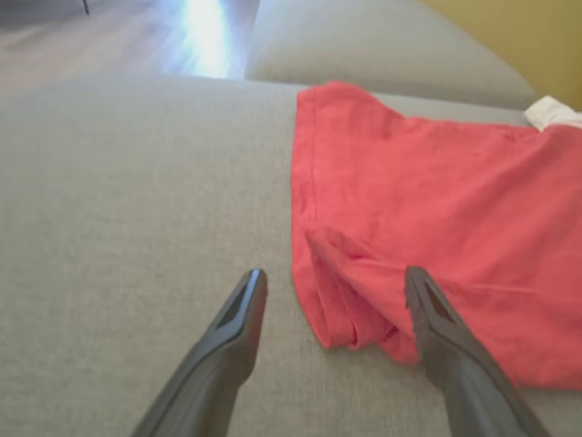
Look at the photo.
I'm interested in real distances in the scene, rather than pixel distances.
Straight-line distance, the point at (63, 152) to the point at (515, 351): thirteen inches.
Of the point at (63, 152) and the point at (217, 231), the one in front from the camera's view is the point at (217, 231).
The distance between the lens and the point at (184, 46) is sixty-eight inches.
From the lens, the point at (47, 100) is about fourteen inches away.
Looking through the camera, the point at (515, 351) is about six inches away.
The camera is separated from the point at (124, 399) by six inches.
